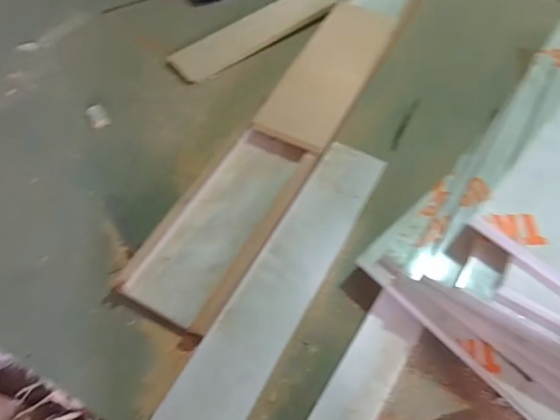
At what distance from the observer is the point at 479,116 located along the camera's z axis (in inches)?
33.82

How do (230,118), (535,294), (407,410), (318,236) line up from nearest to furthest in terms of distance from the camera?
(535,294), (407,410), (318,236), (230,118)

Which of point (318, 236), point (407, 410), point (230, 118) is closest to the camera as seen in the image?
point (407, 410)

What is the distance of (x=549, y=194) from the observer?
1.982 feet

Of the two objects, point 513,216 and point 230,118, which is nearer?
point 513,216

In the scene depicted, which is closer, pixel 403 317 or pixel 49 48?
pixel 403 317

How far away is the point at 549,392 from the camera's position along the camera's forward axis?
563 millimetres

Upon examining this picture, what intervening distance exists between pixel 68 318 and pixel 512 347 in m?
0.604

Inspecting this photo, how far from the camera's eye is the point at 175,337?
2.114 feet

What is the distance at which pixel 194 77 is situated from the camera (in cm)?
93.5

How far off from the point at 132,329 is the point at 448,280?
1.438ft

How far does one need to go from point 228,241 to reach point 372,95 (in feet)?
1.602

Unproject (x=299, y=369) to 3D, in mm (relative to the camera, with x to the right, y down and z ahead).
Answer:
(27, 218, 626)

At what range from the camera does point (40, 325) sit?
0.662 m

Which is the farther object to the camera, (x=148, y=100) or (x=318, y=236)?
(x=148, y=100)

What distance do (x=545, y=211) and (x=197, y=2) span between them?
886 millimetres

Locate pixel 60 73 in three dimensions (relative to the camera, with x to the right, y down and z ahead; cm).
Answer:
(-44.1, -27.4, 92.6)

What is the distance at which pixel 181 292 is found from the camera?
26.44 inches

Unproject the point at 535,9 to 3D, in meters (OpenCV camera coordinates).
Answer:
(0.647, -0.506, 1.165)

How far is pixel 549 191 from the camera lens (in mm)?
607

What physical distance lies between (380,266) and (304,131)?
0.912ft

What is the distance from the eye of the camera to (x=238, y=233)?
0.730 m

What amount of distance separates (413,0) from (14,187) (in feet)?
3.117
